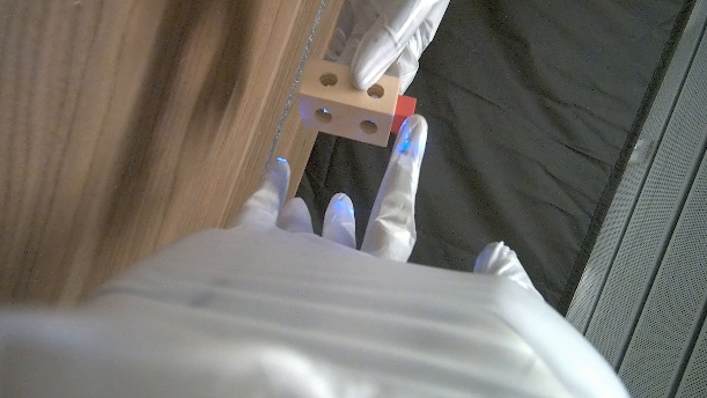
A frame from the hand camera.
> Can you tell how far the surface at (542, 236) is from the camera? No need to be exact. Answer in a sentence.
From the viewpoint of this photo, the surface at (542, 236) is 0.71 metres away.
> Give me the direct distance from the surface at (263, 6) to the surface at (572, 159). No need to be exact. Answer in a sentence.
Between the surface at (263, 6) and the surface at (572, 159), the distance is 0.82 metres.
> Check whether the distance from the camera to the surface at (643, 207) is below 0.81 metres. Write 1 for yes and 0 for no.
0
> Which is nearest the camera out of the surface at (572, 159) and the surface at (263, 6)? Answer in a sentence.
Of the surface at (572, 159) and the surface at (263, 6), the one in front from the camera's view is the surface at (263, 6).
